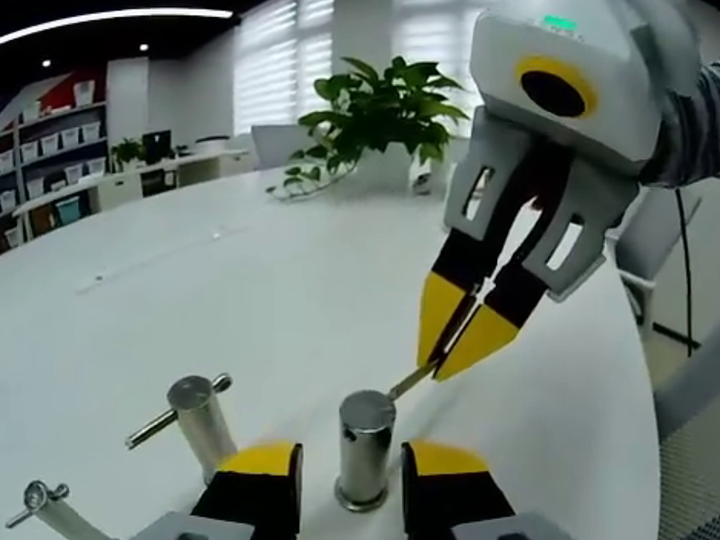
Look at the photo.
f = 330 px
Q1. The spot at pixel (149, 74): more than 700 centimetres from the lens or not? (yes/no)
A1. no

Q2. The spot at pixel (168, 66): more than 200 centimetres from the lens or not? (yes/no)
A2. yes

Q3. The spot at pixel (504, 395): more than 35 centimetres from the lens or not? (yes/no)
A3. no

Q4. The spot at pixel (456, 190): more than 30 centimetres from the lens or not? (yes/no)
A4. no

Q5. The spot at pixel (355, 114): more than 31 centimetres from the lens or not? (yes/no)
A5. yes

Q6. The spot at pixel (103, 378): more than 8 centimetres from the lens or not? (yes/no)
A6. yes

